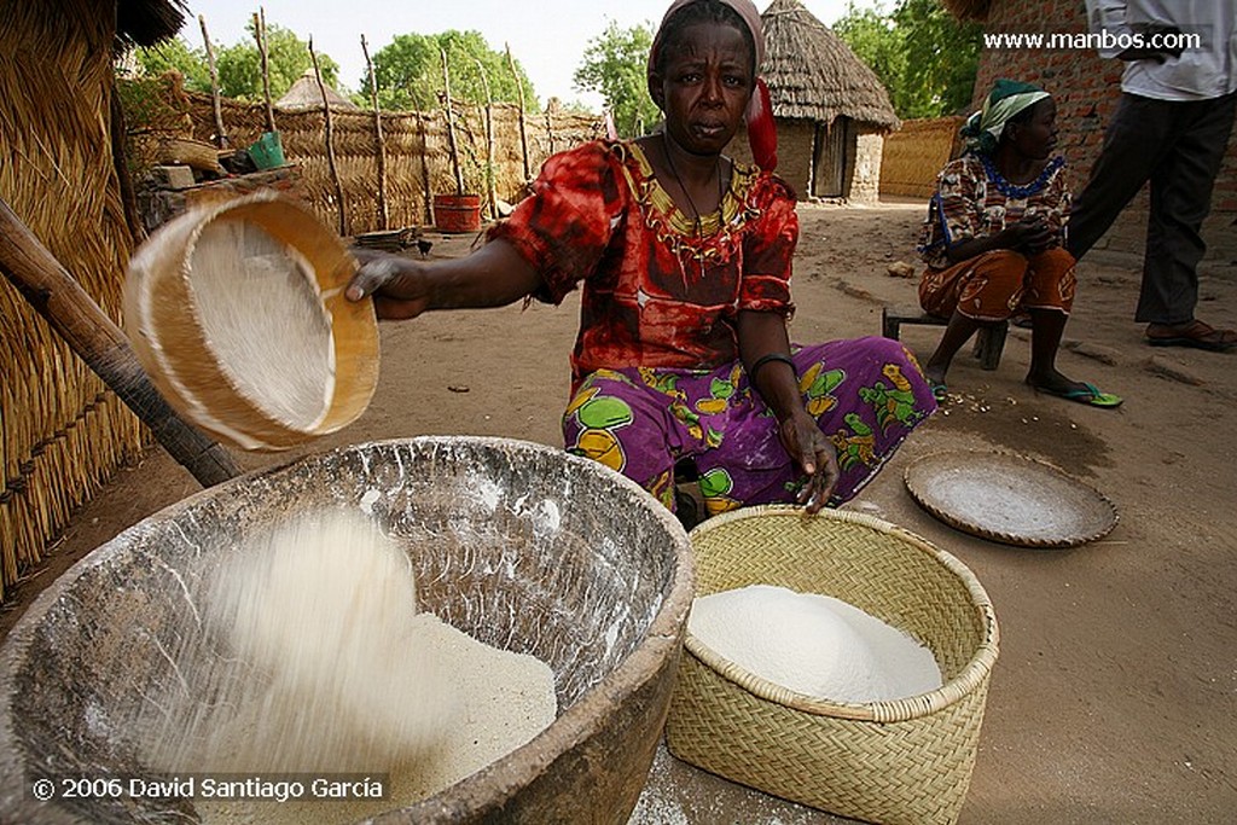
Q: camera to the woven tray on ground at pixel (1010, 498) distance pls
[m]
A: 1.598 m
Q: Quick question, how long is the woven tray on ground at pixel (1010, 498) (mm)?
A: 410 mm
